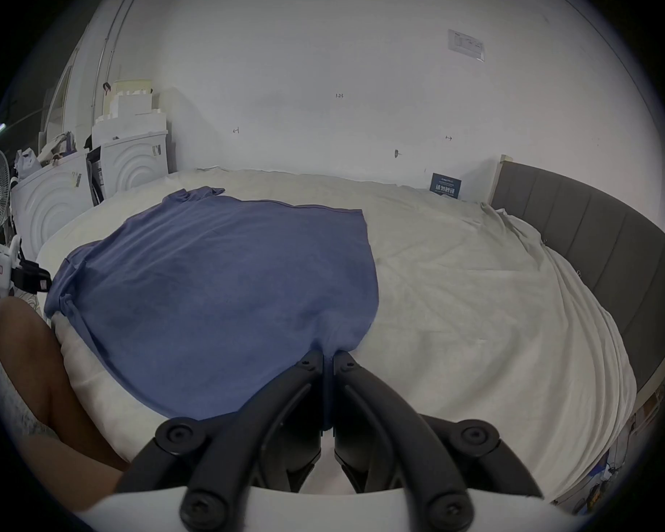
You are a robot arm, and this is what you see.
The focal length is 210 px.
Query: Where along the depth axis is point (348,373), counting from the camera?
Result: 3 inches
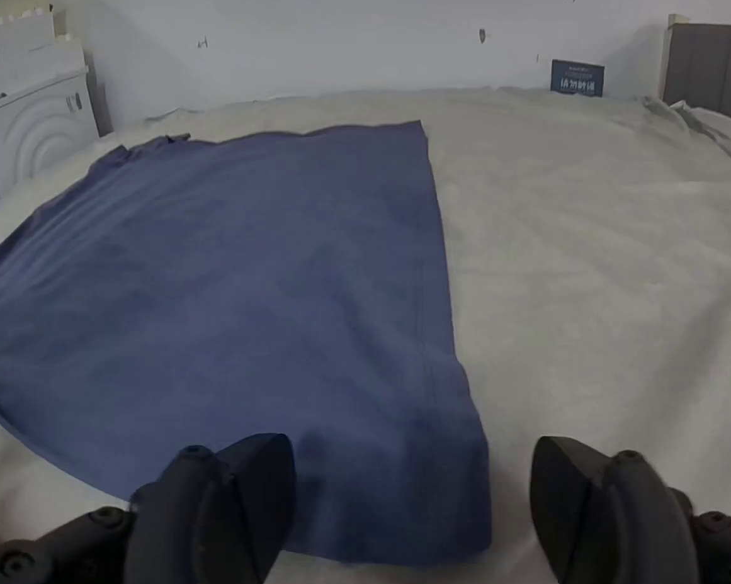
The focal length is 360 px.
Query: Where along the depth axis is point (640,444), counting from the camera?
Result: 4 inches
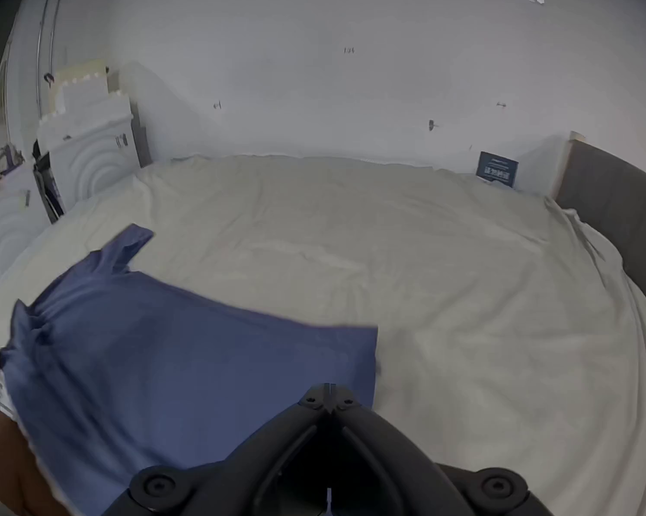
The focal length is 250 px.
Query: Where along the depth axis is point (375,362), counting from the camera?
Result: 9 inches
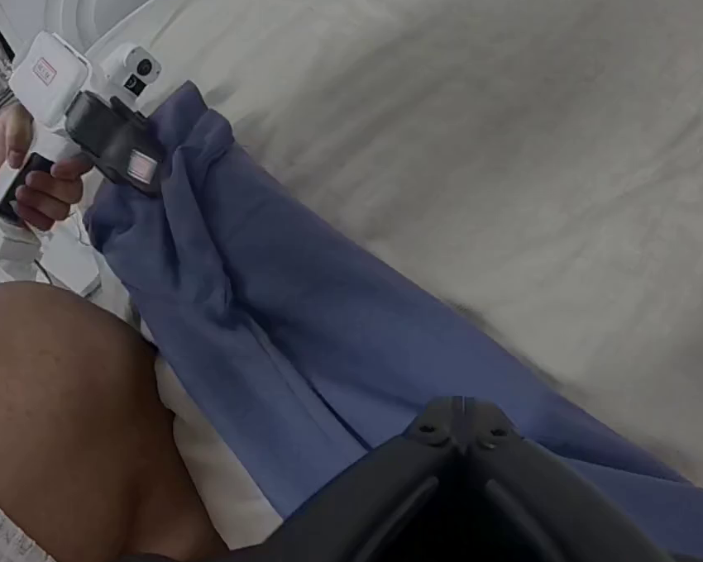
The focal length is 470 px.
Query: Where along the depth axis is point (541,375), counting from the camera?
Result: 8 inches
